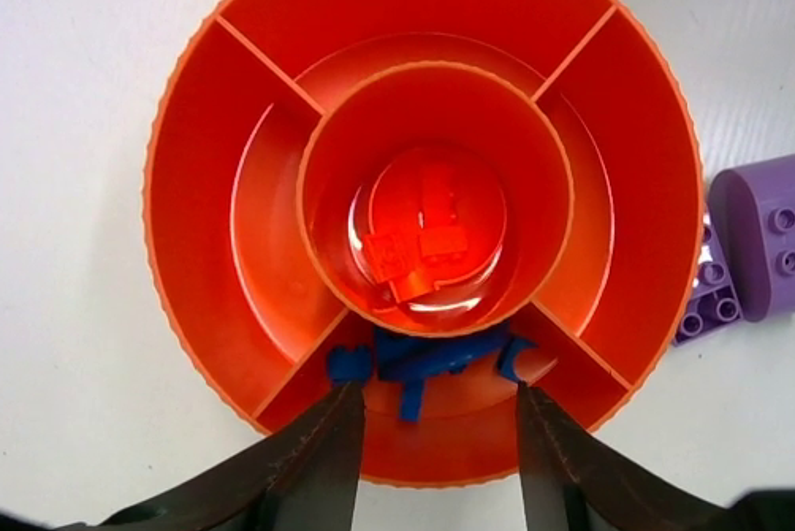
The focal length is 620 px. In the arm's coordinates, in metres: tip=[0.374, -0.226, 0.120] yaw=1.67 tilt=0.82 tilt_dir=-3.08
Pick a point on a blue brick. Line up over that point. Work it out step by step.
Blue brick: pixel (420, 365)
Going straight down, the gripper lands at: (437, 375)
Gap right in the picture ~ -0.005 m
Gap up in the picture ~ 0.003 m
Picture right, in the arm's axes = (cos(yaw), sin(yaw)) = (cos(1.67), sin(1.67)) = (-0.099, 0.995)
Picture up, in the arm's axes = (-sin(yaw), cos(yaw)) = (-0.995, -0.099)
Move = gap right * picture right + gap up * picture up = -0.005 * (-0.099, 0.995) + 0.003 * (-0.995, -0.099) = (-0.002, -0.005) m
Target = tip + move = (0.374, -0.226) + (-0.002, -0.005) = (0.372, -0.231) m
Distance to move = sqrt((-0.002)**2 + (-0.005)**2) = 0.005 m
Lined up before moving (within 0.02 m)? 0.005 < 0.02, so yes
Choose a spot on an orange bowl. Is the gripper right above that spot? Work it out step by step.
Orange bowl: pixel (190, 181)
Going straight down, the gripper lands at: (437, 375)
Gap right in the picture ~ -0.069 m
Gap up in the picture ~ 0.058 m
Picture right, in the arm's axes = (cos(yaw), sin(yaw)) = (cos(1.67), sin(1.67)) = (-0.099, 0.995)
Picture up, in the arm's axes = (-sin(yaw), cos(yaw)) = (-0.995, -0.099)
Move = gap right * picture right + gap up * picture up = -0.069 * (-0.099, 0.995) + 0.058 * (-0.995, -0.099) = (-0.051, -0.074) m
Target = tip + move = (0.374, -0.226) + (-0.051, -0.074) = (0.323, -0.300) m
Distance to move = sqrt((-0.051)**2 + (-0.074)**2) = 0.090 m
Lined up (within 0.02 m)? 0.090 >= 0.02, so no
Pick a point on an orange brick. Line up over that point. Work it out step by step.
Orange brick: pixel (428, 246)
Going straight down, the gripper lands at: (437, 375)
Gap right in the picture ~ -0.002 m
Gap up in the picture ~ 0.042 m
Picture right, in the arm's axes = (cos(yaw), sin(yaw)) = (cos(1.67), sin(1.67)) = (-0.099, 0.995)
Picture up, in the arm's axes = (-sin(yaw), cos(yaw)) = (-0.995, -0.099)
Move = gap right * picture right + gap up * picture up = -0.002 * (-0.099, 0.995) + 0.042 * (-0.995, -0.099) = (-0.042, -0.006) m
Target = tip + move = (0.374, -0.226) + (-0.042, -0.006) = (0.332, -0.232) m
Distance to move = sqrt((-0.042)**2 + (-0.006)**2) = 0.042 m
Lined up before moving (within 0.02 m)? 0.042 >= 0.02, so no
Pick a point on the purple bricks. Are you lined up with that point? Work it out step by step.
Purple bricks: pixel (775, 238)
Going straight down, the gripper lands at: (437, 375)
Gap right in the picture ~ 0.127 m
Gap up in the picture ~ 0.046 m
Picture right, in the arm's axes = (cos(yaw), sin(yaw)) = (cos(1.67), sin(1.67)) = (-0.099, 0.995)
Picture up, in the arm's axes = (-sin(yaw), cos(yaw)) = (-0.995, -0.099)
Move = gap right * picture right + gap up * picture up = 0.127 * (-0.099, 0.995) + 0.046 * (-0.995, -0.099) = (-0.058, 0.122) m
Target = tip + move = (0.374, -0.226) + (-0.058, 0.122) = (0.316, -0.104) m
Distance to move = sqrt((-0.058)**2 + 0.122**2) = 0.135 m
Lined up (within 0.02 m)? 0.135 >= 0.02, so no
